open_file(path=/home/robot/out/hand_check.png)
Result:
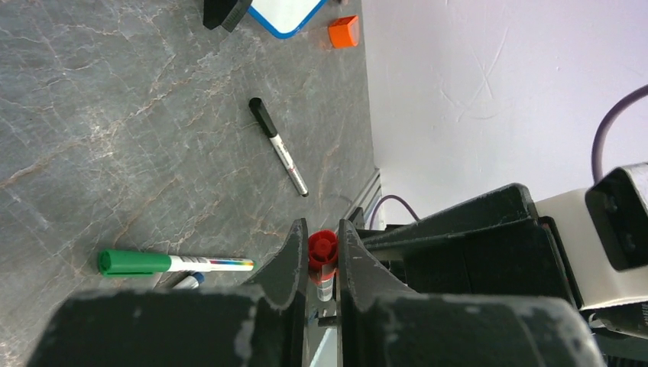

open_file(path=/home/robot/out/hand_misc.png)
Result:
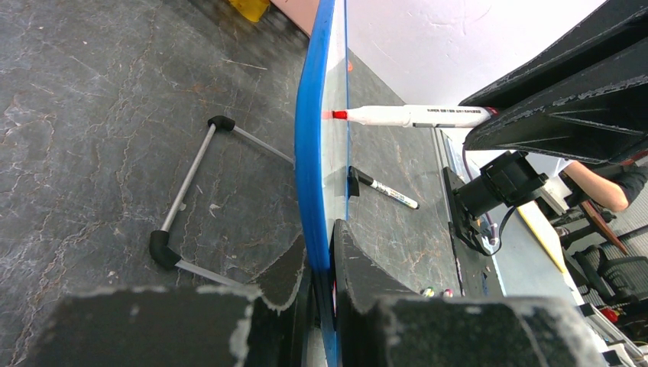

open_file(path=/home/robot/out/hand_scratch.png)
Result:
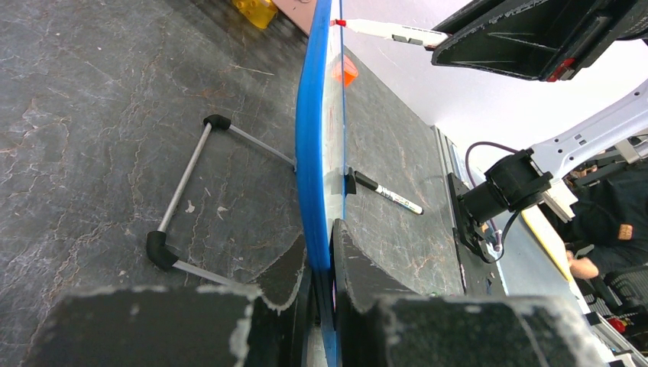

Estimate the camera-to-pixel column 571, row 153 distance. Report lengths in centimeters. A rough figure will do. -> 49 cm.
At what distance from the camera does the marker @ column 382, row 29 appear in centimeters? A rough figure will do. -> 21 cm.
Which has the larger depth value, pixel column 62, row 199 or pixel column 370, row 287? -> Pixel column 62, row 199.
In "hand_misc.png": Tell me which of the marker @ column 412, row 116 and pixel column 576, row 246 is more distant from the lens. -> Pixel column 576, row 246.
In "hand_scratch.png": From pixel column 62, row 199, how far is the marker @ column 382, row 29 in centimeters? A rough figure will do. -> 22 cm.
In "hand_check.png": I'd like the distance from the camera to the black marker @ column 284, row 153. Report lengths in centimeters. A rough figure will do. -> 34 cm.
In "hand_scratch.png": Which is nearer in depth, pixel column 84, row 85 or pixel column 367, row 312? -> Pixel column 367, row 312.
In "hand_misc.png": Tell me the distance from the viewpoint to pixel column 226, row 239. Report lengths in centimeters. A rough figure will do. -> 24 cm.
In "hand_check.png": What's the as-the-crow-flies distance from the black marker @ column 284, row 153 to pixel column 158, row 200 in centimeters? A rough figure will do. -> 16 cm.
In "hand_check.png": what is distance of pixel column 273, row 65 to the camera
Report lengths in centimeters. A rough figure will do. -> 34 cm.
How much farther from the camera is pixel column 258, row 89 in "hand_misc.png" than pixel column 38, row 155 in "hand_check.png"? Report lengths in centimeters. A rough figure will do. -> 24 cm.
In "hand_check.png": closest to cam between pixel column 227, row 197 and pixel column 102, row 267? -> Pixel column 102, row 267.
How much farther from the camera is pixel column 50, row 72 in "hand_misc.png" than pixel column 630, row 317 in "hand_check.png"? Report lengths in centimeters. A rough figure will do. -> 4 cm.
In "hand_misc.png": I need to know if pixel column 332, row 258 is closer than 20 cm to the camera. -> Yes.
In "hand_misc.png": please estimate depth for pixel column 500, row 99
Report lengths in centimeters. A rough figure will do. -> 16 cm.
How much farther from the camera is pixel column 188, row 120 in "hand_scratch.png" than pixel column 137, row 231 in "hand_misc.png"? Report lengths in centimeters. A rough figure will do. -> 8 cm.
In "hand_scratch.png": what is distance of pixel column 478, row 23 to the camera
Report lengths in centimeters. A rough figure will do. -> 21 cm.
